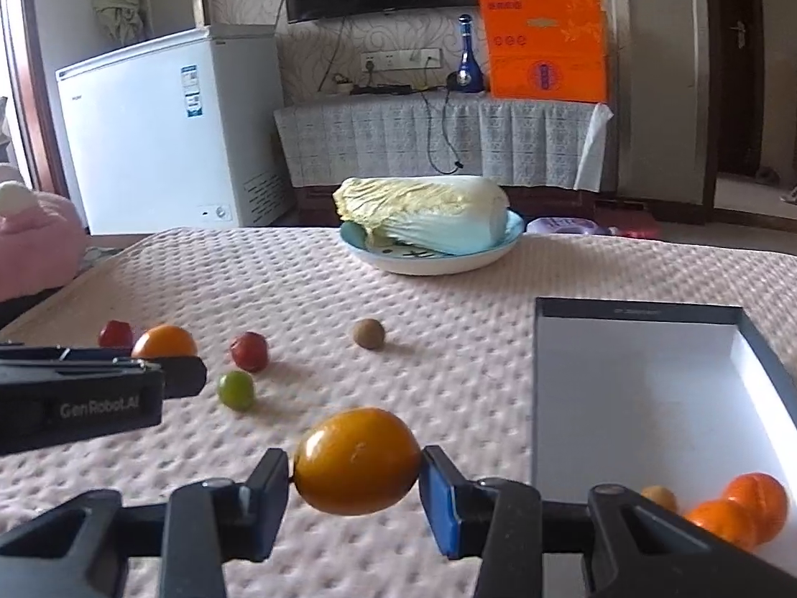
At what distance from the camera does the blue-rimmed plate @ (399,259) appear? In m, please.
Around 0.504 metres

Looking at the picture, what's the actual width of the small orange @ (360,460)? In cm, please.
Around 3.2 centimetres

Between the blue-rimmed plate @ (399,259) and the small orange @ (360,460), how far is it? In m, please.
Around 0.391 metres

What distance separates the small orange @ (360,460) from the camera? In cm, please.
Around 12.7 centimetres

